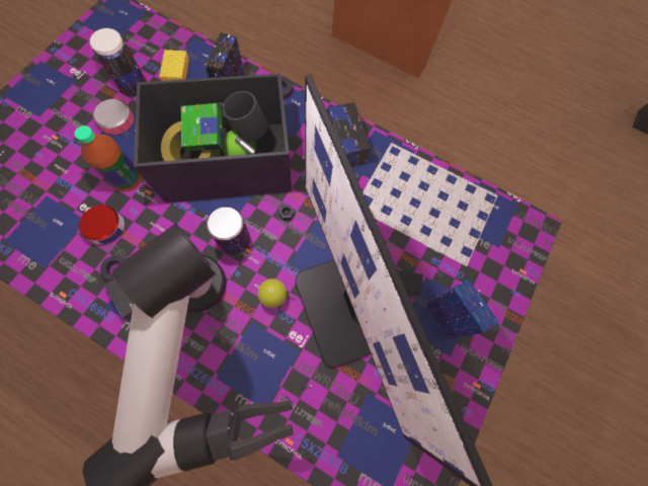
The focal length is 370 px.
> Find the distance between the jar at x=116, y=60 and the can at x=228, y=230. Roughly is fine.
about 0.50m
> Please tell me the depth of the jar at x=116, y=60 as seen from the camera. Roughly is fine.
about 0.85m
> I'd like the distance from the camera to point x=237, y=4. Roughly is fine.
about 2.32m
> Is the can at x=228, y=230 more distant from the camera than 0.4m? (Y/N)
Y
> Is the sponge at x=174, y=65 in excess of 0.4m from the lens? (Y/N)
Y
